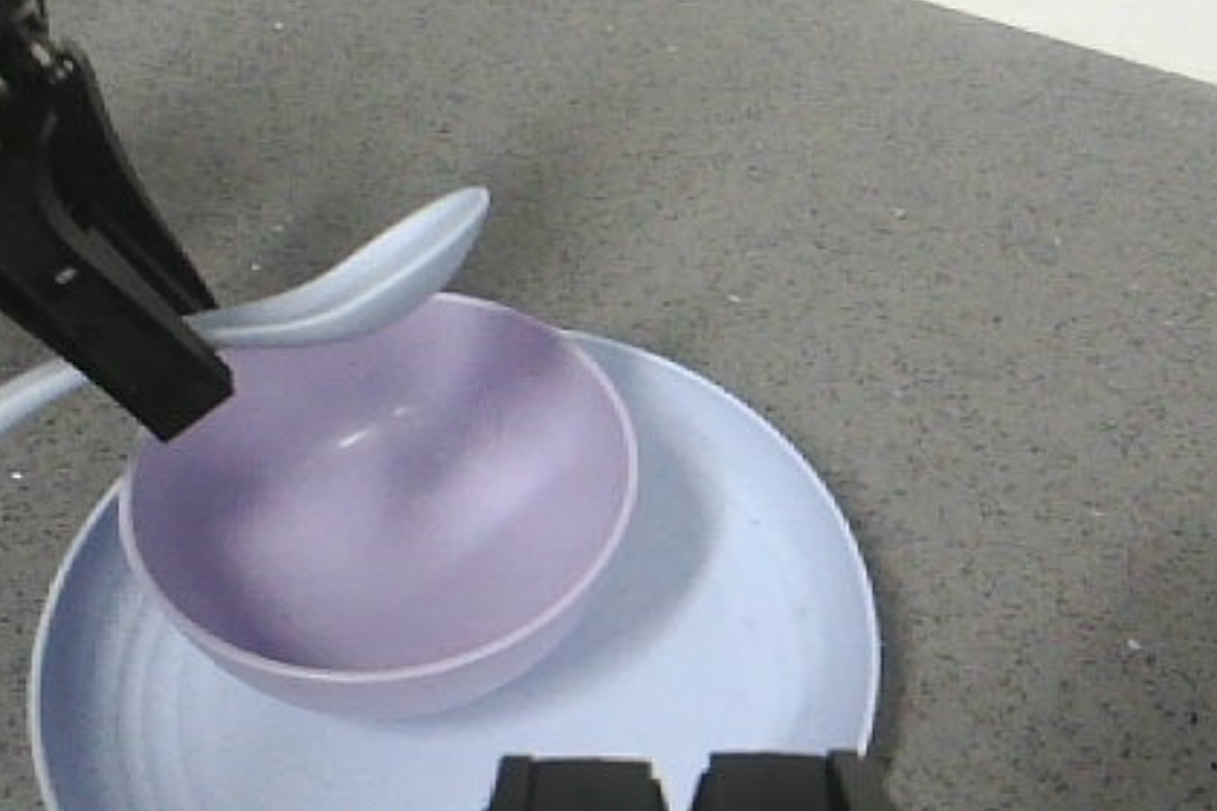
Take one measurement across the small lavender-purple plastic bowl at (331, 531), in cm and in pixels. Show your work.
Actual size ≈ 12.7 cm
Edges: (142, 582), (635, 451)
Size in the image = √((635 − 142)² + (582 − 451)²) = 510 px
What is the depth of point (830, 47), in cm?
61.7
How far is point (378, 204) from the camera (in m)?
0.534
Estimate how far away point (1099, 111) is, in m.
0.598
